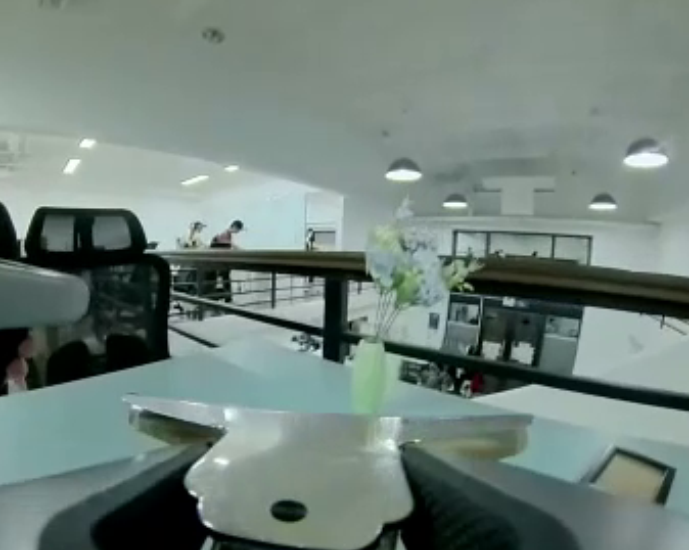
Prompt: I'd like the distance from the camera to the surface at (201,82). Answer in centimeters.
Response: Roughly 248.8 centimeters.

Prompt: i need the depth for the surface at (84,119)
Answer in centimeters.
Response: It's 214.2 centimeters away.

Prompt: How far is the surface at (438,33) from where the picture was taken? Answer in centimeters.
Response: The depth is 259.7 centimeters.

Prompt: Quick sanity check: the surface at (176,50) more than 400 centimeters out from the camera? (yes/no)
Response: No.

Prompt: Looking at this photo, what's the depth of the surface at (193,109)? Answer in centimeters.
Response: About 269.8 centimeters from the camera.

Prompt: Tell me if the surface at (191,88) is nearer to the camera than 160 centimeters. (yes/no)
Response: No.

